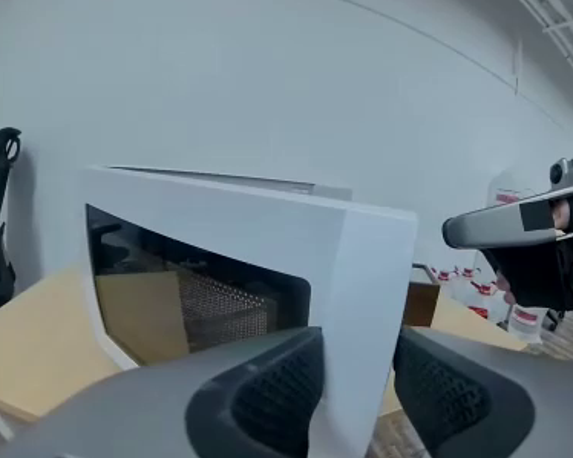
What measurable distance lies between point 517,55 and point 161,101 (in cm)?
314.0

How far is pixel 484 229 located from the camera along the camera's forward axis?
121 mm

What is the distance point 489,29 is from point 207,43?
240.7cm

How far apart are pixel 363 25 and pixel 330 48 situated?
31.8cm

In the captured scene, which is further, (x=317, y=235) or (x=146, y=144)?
(x=146, y=144)

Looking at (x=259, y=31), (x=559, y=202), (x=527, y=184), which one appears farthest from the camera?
(x=527, y=184)

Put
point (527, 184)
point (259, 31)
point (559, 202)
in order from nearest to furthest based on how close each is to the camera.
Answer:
point (559, 202)
point (259, 31)
point (527, 184)

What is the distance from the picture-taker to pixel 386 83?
123.4 centimetres

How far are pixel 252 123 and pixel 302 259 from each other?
1.28 meters

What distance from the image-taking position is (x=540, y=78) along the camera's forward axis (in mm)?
1291

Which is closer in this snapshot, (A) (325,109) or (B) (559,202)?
(B) (559,202)

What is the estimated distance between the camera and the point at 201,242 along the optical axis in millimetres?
112

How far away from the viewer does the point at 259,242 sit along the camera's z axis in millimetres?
100

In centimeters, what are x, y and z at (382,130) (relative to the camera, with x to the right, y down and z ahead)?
(58.3, -63.2, 130.6)

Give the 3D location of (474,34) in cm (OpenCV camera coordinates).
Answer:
(148.6, -172.4, 116.5)

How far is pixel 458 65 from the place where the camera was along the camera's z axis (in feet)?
4.04

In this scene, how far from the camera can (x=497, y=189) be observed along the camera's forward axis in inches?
56.77

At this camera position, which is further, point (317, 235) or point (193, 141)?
point (193, 141)

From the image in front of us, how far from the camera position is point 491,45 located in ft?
3.92

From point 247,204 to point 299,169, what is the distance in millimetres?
1251

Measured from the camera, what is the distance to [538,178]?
1.57 m

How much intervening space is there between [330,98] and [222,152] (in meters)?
0.68

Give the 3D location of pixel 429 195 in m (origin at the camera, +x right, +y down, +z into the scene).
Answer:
(1.024, -0.244, 1.447)
